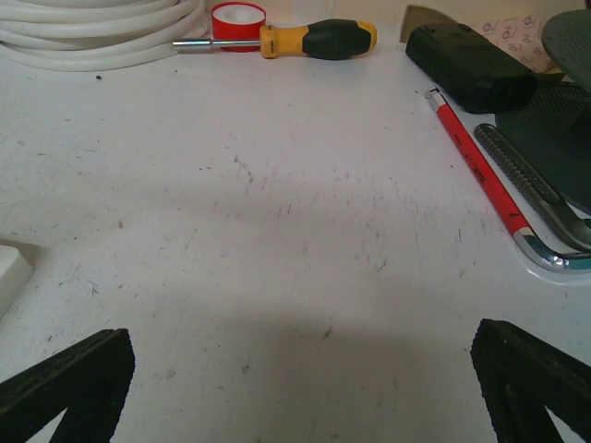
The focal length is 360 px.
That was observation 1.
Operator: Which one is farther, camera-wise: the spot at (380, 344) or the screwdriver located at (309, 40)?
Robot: the screwdriver located at (309, 40)
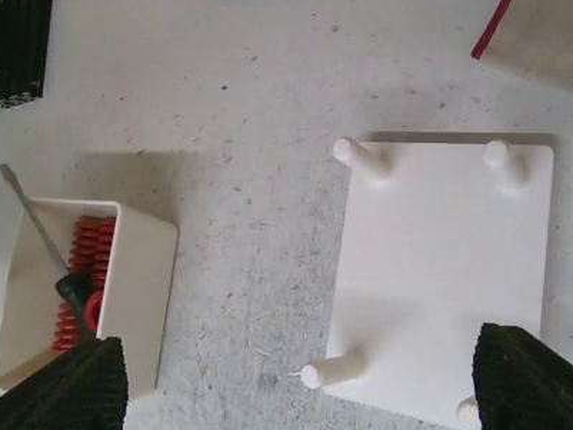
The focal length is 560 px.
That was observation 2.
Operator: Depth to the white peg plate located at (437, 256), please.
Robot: 329mm
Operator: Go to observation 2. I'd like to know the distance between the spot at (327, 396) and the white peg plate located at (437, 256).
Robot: 116mm
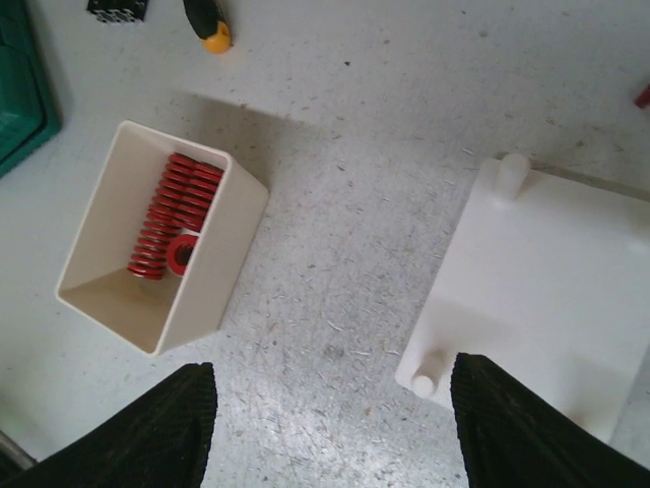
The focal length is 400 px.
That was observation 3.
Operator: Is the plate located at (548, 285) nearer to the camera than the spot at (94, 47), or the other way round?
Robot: the plate located at (548, 285)
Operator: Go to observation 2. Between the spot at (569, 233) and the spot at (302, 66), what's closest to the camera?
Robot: the spot at (569, 233)
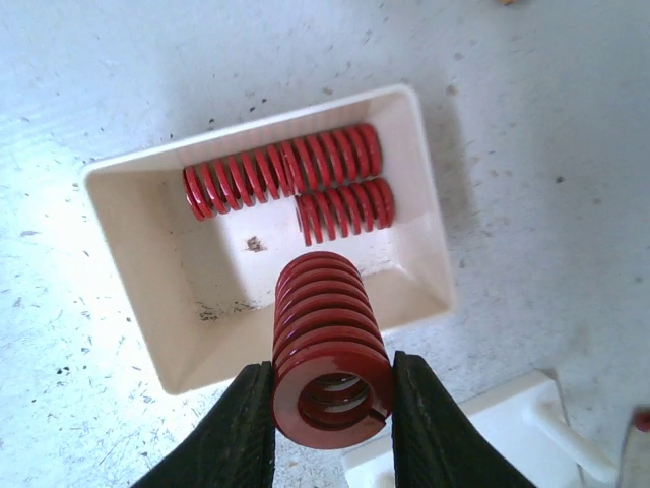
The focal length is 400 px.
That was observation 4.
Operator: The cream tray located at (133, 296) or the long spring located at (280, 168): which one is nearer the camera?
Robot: the cream tray
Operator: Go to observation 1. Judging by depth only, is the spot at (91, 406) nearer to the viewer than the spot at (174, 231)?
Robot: yes
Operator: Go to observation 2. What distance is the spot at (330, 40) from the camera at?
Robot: 401mm
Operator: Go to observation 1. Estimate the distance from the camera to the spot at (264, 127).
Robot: 265mm
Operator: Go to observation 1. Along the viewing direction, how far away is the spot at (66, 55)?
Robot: 281mm
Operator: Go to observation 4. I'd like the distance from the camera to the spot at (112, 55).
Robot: 207mm
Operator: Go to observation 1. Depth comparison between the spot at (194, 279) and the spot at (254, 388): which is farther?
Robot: the spot at (194, 279)
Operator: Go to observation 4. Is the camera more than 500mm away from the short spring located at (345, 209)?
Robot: no
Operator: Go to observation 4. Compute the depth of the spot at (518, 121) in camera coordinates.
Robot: 250mm
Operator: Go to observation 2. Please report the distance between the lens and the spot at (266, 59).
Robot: 426mm
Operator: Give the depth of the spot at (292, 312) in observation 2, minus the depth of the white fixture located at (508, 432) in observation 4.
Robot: 99mm
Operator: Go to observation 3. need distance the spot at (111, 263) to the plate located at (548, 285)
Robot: 324mm
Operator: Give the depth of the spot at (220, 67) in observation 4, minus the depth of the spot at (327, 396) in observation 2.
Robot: -148mm
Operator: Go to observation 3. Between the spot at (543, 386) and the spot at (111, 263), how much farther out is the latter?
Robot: 93mm
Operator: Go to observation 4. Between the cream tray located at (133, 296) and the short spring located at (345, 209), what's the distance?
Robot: 114mm
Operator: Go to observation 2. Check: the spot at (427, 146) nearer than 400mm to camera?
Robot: yes
